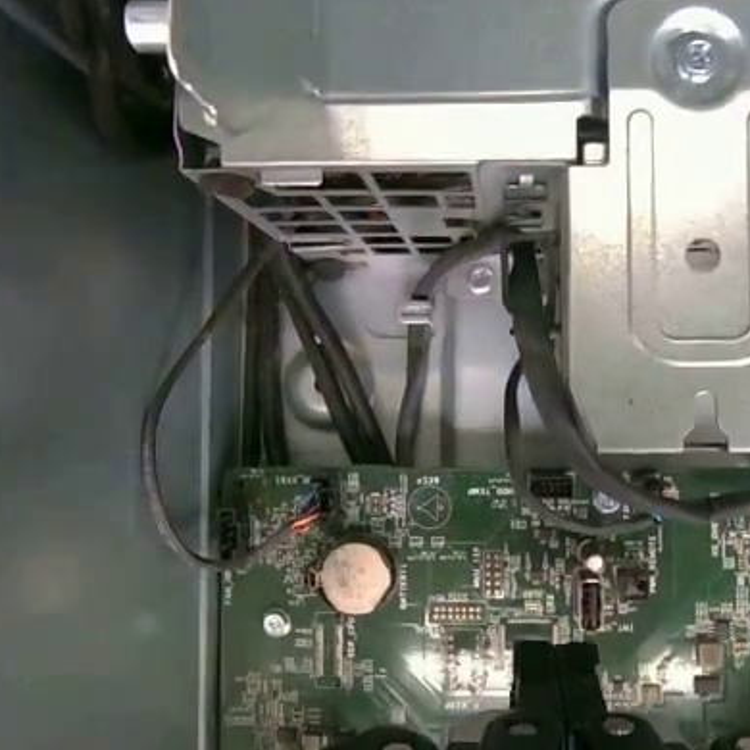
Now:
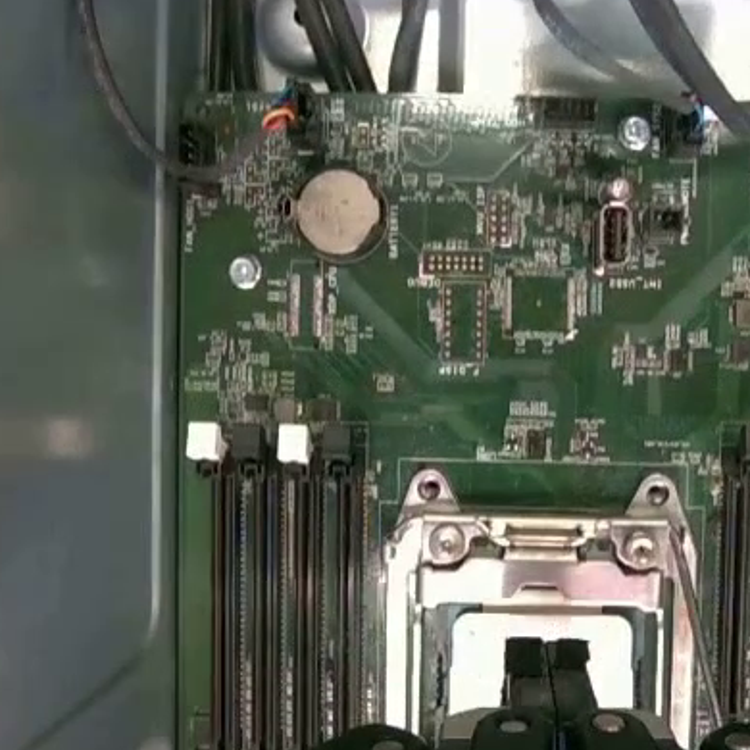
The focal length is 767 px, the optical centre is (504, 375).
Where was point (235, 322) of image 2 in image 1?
[268, 665]
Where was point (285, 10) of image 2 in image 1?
[306, 378]
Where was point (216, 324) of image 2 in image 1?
[251, 667]
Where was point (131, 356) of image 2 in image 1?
[182, 720]
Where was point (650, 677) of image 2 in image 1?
out of view
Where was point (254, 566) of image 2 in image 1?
out of view
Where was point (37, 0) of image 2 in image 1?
[115, 498]
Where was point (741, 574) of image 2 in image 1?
out of view
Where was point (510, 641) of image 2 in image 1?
out of view
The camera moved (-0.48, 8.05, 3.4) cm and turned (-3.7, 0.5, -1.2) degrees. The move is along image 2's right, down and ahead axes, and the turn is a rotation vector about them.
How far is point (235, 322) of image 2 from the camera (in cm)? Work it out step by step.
In image 1: (268, 665)
Lens distortion: small
Corrected for the turn = (268, 665) rotated by (3.7, -0.5, 1.2) degrees = (260, 605)
Shift in y = 605 - 322 = 283 px
Pixels from centre = 605 - 375 = 230 px
Depth = (focal length · move down - pixels from centre · move ahead) / shift = (767 · 8.05 - 230 · 3.4) / 283 = (6174.35 - 782) / 283 = 5392.35 / 283 = 19.1 cm
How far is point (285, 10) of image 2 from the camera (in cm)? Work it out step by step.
In image 1: (306, 378)
Lens distortion: small
Corrected for the turn = (306, 378) rotated by (3.7, -0.5, 1.2) degrees = (299, 324)
Shift in y = 324 - 10 = 314 px
Pixels from centre = 324 - 375 = -51 px
Depth = (focal length · move down - pixels from centre · move ahead) / shift = (767 · 8.05 - (-51) · 3.4) / 314 = (6174.35 - (-173.4)) / 314 = 6347.75 / 314 = 20.2 cm
